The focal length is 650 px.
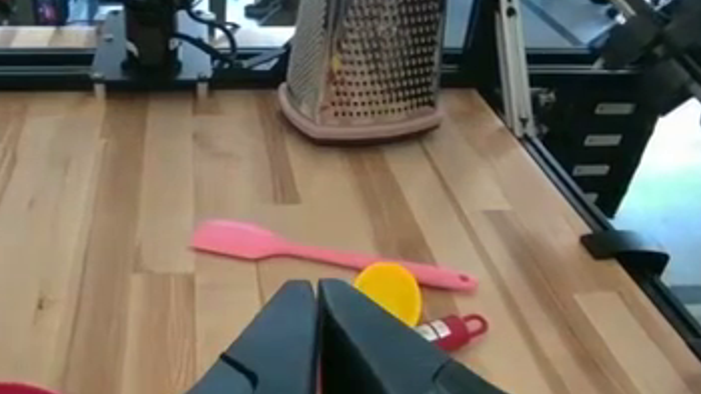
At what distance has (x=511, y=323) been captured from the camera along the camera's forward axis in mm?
454

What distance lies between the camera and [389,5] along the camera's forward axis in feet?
1.906

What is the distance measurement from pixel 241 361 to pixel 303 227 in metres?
0.443

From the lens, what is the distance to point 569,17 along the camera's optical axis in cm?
361.2

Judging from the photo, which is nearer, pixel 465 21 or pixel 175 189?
pixel 175 189

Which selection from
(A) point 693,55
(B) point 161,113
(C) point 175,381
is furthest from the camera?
(B) point 161,113

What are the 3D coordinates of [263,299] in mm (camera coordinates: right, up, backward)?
(-61, -70, -442)

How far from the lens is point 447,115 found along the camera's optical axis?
0.709 meters

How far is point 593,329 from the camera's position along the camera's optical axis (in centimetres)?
45.9

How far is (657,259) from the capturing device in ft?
1.728

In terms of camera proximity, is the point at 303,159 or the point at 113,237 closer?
the point at 113,237

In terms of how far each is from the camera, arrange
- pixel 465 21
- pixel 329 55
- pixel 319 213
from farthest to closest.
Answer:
pixel 465 21, pixel 329 55, pixel 319 213

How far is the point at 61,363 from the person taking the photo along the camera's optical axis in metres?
0.372

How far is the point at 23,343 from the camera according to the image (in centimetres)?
38.0

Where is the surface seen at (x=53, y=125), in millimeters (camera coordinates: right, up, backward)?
(-290, 71, -600)

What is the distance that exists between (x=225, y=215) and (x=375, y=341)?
447mm

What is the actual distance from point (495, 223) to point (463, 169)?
3.35 inches

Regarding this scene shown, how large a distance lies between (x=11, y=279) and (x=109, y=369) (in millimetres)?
114

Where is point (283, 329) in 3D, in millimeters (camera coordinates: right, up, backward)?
(-9, -17, -83)

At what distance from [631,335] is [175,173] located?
1.217 ft

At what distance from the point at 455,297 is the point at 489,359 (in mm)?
56

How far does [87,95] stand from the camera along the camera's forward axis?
65.9 cm

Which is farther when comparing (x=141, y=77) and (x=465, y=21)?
(x=465, y=21)
